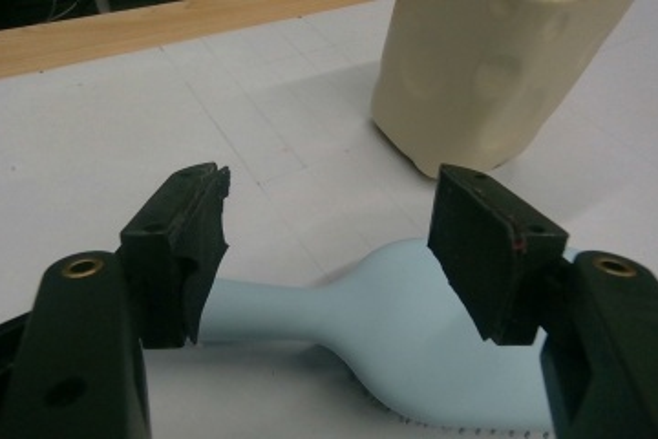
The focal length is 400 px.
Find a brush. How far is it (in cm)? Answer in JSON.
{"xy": [386, 315], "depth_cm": 14.1}
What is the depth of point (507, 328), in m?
0.082
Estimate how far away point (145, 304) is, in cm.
7.8
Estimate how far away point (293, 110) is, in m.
0.261
